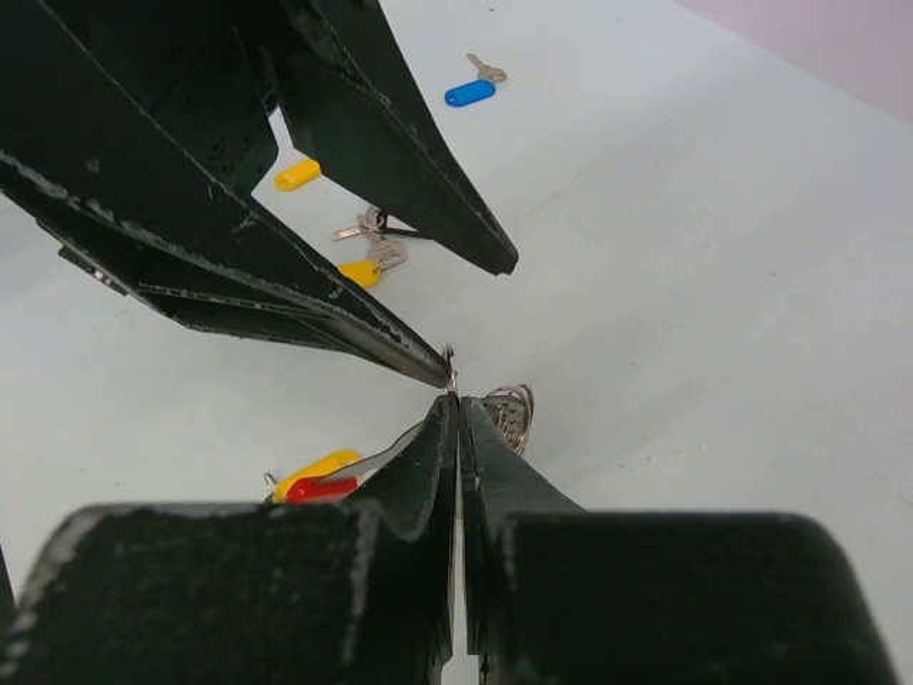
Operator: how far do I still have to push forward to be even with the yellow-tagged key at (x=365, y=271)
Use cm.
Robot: Approximately 18.9 centimeters
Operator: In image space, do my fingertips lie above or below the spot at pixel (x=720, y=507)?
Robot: Above
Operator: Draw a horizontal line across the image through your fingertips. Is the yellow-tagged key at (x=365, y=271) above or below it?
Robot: Above
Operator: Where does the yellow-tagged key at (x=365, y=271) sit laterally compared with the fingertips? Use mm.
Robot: Left 63 millimeters
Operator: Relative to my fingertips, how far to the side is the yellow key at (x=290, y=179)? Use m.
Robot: Left 0.130 meters
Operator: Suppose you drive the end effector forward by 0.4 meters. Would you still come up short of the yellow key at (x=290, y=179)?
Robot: No
